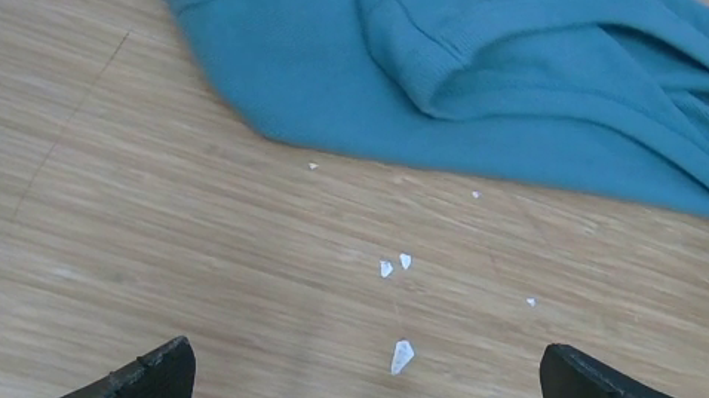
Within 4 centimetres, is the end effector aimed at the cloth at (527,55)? No
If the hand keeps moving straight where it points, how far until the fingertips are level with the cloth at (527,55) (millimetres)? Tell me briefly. Along the tool axis, the cloth at (527,55) sits beyond the tool tip by 203 millimetres.
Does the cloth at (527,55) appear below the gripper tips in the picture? No.
